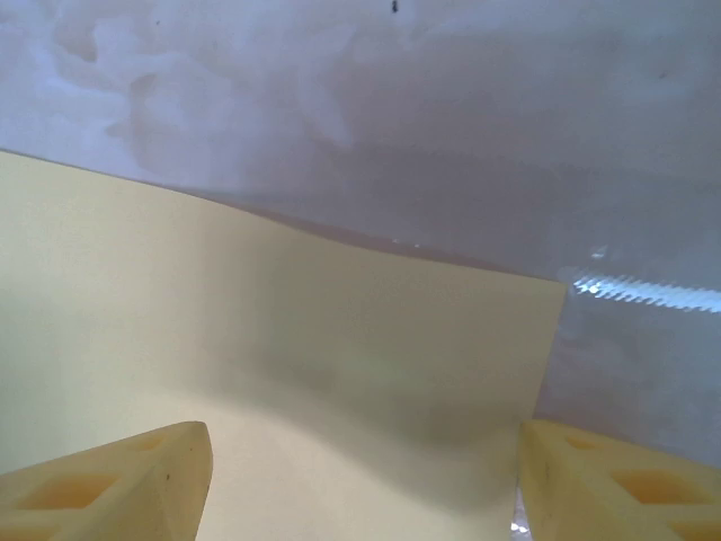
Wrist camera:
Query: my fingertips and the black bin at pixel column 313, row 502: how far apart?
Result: I can't find the black bin in this picture.
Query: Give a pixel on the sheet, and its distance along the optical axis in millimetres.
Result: column 283, row 361, 106 mm
